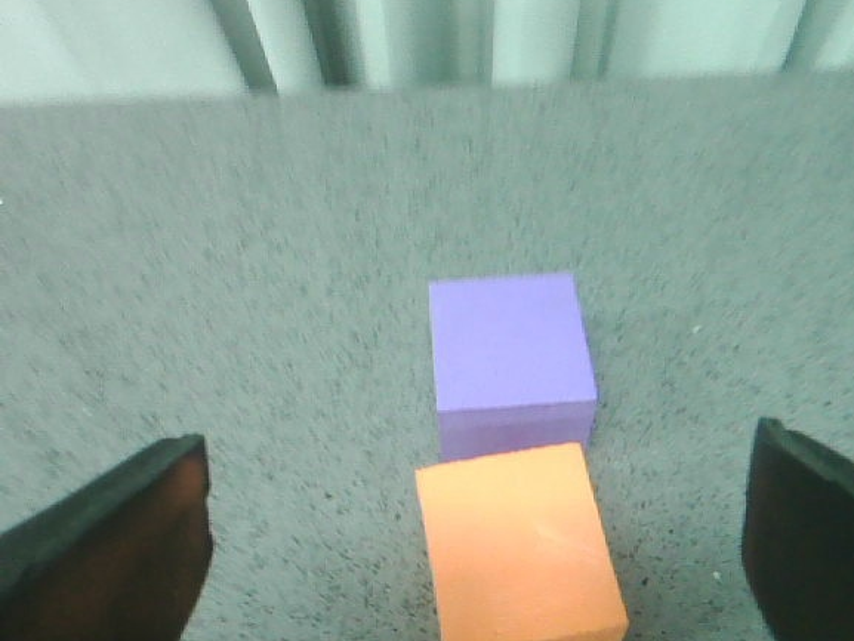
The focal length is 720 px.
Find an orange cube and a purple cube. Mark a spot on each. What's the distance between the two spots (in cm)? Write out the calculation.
Orange cube: at (530, 607), depth ≈ 22.4 cm
Purple cube: at (514, 381), depth ≈ 27.1 cm
Gap across the image ≈ 6.5 cm
Depth gap = 27.1 - 22.4 = 4.7 cm
Distance = sqrt(gap across the image^2 + depth gap^2) = sqrt(6.5^2 + 4.7^2) = 8.0 cm
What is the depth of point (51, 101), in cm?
47.2
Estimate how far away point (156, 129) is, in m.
0.454
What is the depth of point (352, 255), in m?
0.391
